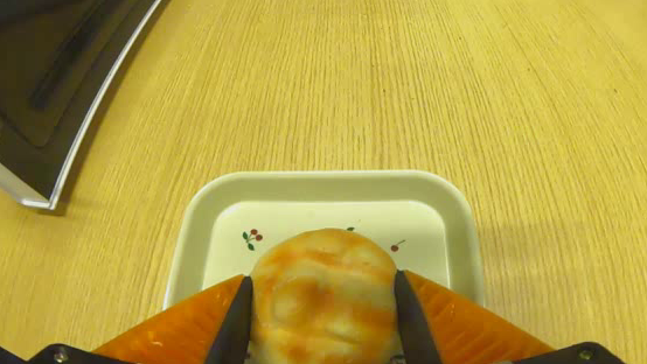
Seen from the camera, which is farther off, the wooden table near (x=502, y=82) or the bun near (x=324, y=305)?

The wooden table is more distant.

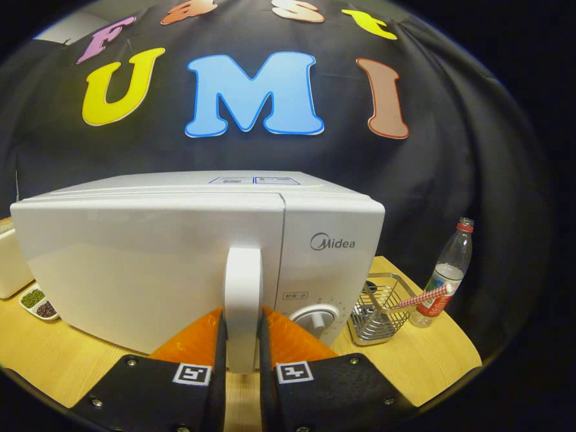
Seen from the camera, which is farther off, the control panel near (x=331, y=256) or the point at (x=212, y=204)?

The control panel near (x=331, y=256) is more distant.

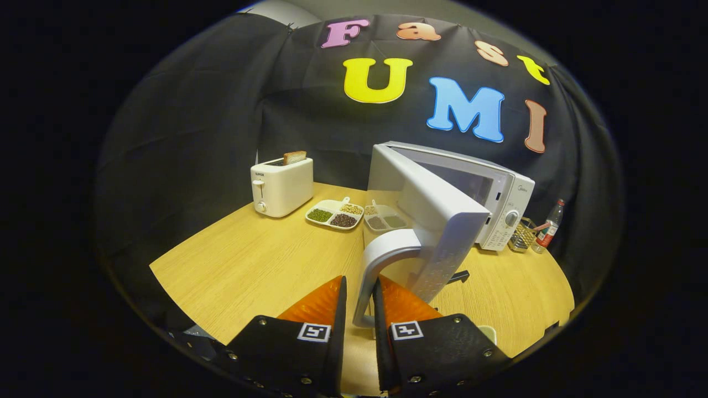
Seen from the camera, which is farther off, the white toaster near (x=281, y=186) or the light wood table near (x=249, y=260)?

The white toaster is more distant.

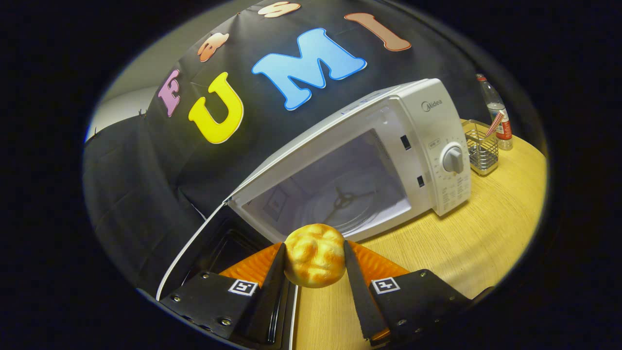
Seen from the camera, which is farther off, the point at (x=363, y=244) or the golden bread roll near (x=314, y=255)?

The point at (x=363, y=244) is more distant.

